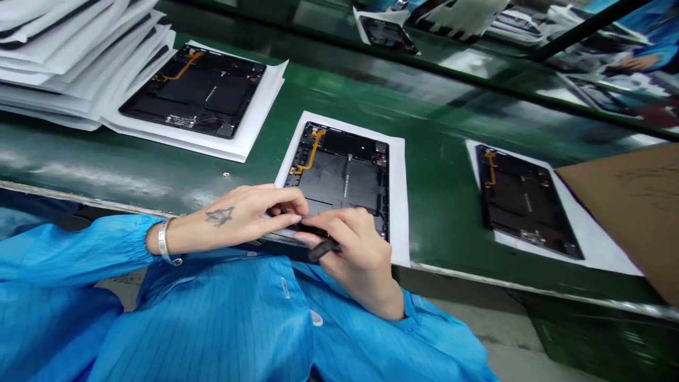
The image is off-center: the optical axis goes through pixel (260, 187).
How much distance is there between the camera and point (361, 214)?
164mm

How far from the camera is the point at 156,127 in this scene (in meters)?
0.226

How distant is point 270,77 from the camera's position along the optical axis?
0.294 m

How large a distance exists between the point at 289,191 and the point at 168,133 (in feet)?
0.639

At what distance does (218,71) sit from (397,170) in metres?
0.375

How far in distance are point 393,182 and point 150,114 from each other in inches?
14.94

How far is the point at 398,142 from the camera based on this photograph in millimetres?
302

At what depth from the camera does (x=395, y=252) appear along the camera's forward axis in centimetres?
21.3

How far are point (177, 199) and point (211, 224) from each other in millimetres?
91

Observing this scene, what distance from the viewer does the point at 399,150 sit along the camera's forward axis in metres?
0.293

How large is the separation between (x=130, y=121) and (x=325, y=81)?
406mm

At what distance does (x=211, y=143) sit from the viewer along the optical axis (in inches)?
9.06

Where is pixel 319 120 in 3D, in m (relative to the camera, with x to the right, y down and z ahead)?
(0.104, -0.156, 0.296)

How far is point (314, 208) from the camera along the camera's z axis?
0.225 metres

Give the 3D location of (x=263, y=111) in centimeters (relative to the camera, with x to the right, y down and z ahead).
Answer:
(0.4, -15.2, 25.7)

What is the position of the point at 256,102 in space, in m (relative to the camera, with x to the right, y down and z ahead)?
(-0.007, -0.177, 0.266)

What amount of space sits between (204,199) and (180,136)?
0.393 ft

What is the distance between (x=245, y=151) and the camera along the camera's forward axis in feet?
0.762
